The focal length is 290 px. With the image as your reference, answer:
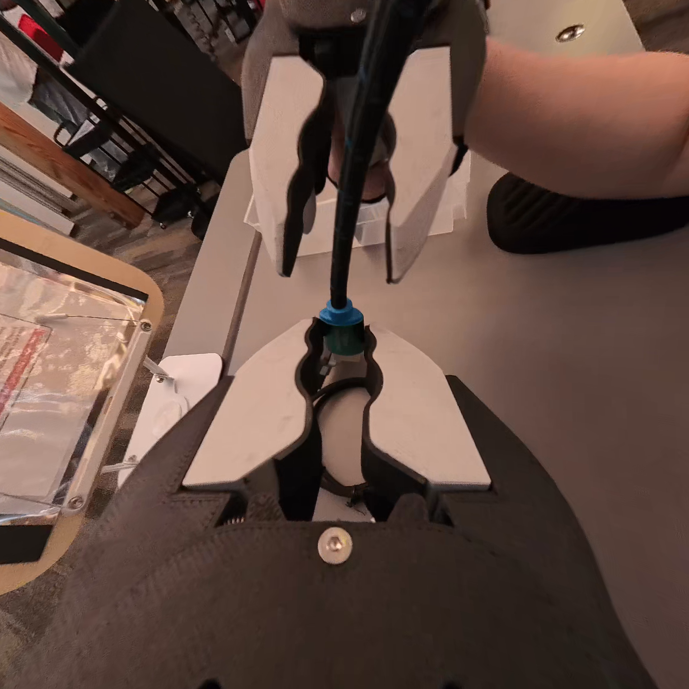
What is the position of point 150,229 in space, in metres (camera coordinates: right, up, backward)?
(-1.667, 0.988, -2.484)

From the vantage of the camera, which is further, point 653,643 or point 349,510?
point 349,510

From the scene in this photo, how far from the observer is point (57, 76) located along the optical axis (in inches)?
49.35

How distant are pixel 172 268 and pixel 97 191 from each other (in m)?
1.048

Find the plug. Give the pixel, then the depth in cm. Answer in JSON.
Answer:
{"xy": [341, 333], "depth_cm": 12.7}

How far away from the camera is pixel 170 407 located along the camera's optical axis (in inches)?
18.41

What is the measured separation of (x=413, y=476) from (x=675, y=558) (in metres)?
0.289

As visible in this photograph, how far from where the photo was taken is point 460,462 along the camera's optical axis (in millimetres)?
68

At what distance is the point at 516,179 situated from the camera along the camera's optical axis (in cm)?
35.5

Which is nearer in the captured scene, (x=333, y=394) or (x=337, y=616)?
(x=337, y=616)

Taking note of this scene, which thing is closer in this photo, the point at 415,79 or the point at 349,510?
the point at 415,79

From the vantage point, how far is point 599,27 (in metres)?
0.409

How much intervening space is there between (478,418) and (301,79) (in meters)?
0.149

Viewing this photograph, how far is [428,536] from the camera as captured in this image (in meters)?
0.051

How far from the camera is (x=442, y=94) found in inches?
4.37

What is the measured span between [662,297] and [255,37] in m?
0.370

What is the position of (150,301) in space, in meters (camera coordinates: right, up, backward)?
(-0.250, 0.056, -0.373)

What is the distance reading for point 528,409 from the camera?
0.906ft
